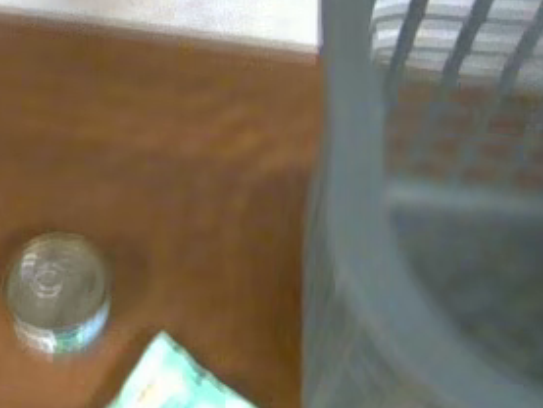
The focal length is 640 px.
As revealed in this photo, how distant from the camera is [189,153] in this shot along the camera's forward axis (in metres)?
0.544

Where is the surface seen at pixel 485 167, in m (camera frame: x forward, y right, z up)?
(0.499, 0.150, 0.025)

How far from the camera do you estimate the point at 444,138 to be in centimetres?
47.6

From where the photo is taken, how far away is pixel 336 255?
7.20 inches

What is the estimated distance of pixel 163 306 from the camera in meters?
0.461

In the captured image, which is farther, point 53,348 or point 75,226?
point 75,226

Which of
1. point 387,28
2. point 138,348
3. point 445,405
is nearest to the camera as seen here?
point 445,405

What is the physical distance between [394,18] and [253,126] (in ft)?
0.654

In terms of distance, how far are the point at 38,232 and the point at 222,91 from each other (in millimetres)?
216

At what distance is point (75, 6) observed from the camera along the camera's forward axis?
0.611 metres

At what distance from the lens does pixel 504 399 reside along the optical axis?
0.166 meters

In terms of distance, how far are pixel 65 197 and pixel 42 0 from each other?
0.756 feet

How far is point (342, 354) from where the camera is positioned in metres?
0.283

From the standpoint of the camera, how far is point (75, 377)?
1.377 feet

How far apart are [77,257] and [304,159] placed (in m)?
0.217

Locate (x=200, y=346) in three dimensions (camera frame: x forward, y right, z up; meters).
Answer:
(0.448, -0.051, -0.101)

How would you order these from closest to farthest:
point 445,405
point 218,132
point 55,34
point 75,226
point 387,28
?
1. point 445,405
2. point 387,28
3. point 75,226
4. point 218,132
5. point 55,34

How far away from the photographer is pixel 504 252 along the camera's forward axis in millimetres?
505

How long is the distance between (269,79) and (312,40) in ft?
0.201

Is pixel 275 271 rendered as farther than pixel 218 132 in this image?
No

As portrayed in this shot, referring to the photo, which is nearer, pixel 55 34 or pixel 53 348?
pixel 53 348

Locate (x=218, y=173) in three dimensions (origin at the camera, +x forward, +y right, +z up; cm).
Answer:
(53.6, -4.6, 2.5)

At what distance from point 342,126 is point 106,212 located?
1.085ft
